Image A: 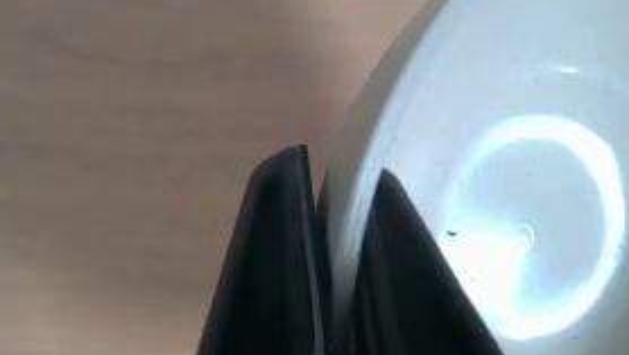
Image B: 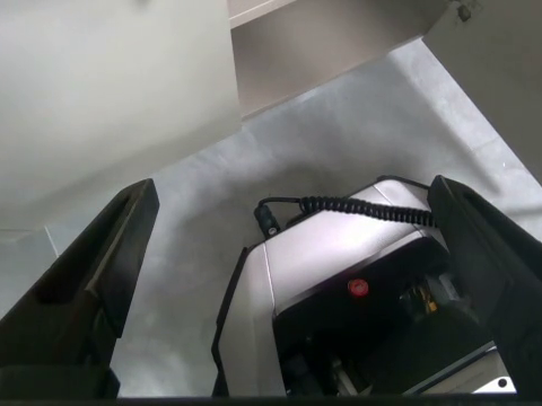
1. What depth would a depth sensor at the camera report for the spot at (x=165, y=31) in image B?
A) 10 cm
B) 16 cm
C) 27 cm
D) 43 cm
C
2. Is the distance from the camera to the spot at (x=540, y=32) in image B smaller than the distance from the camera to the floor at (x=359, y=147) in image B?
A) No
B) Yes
B
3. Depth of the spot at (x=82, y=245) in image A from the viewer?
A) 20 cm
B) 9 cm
A
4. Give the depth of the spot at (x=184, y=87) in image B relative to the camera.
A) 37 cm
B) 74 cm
A
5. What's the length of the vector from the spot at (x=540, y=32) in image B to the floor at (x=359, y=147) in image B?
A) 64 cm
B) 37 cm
B
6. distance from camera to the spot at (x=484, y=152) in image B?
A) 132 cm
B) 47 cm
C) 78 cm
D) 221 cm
C
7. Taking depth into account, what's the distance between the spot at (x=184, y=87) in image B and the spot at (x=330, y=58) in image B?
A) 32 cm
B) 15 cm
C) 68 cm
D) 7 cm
A
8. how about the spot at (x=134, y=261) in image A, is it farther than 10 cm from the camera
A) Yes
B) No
A
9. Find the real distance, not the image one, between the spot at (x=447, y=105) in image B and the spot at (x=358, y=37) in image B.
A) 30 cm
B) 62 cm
A
